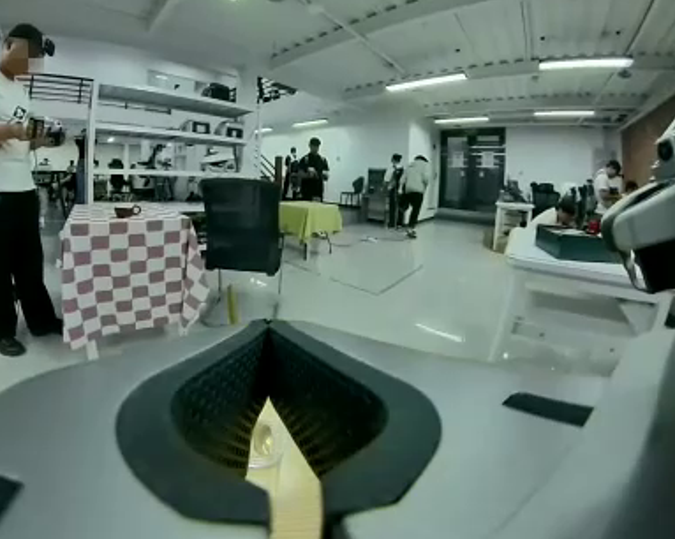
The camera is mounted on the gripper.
Q1. Quick one: the point at 245,25 or the point at 97,129, which is farther out from the camera?
(1) the point at 245,25
(2) the point at 97,129
A1. 1

Q2. Estimate depth: the point at 399,259.
(1) 3.75 m
(2) 6.15 m
(3) 10.08 m
A2. 1

Q3. hey which is further back, the point at 448,324 or the point at 360,240
(1) the point at 448,324
(2) the point at 360,240
A3. 2

Q4. what is distance of the point at 238,36 to the camera
(1) 2.45 m
(2) 1.71 m
A4. 1

Q5. What's the z-distance of the point at 330,36 from the camera?
(1) 2.63 m
(2) 1.87 m
(3) 1.33 m
(4) 0.95 m
A5. 1

